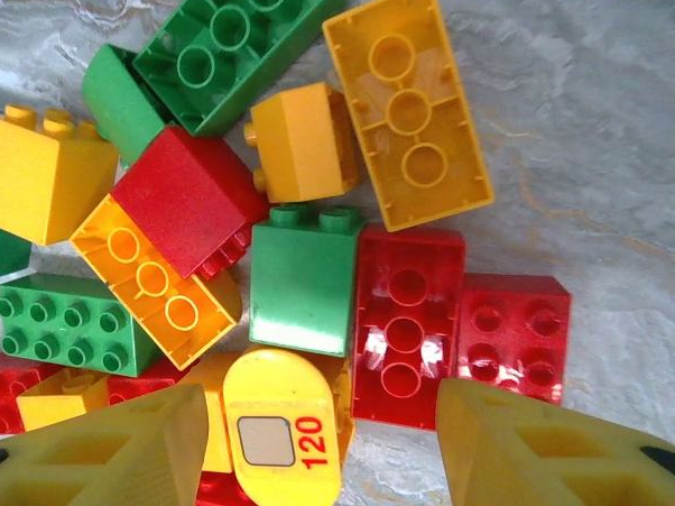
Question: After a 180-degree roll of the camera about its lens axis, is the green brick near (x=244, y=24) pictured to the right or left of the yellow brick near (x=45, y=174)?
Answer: Left

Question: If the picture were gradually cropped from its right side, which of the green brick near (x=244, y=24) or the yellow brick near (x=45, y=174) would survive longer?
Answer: The yellow brick

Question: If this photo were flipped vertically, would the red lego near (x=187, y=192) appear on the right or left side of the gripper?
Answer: Left

